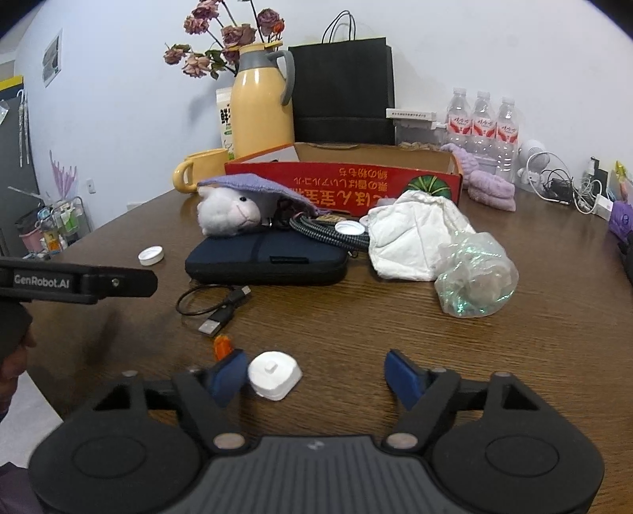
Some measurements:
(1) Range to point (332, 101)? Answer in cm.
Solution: Roughly 59.7 centimetres from the viewpoint.
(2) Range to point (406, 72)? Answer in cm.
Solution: Roughly 57.7 centimetres from the viewpoint.
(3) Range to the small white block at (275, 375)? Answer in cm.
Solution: Roughly 15.5 centimetres from the viewpoint.
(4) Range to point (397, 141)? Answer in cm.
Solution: Roughly 58.9 centimetres from the viewpoint.
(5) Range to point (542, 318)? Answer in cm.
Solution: Roughly 18.8 centimetres from the viewpoint.
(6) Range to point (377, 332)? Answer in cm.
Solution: Roughly 19.2 centimetres from the viewpoint.
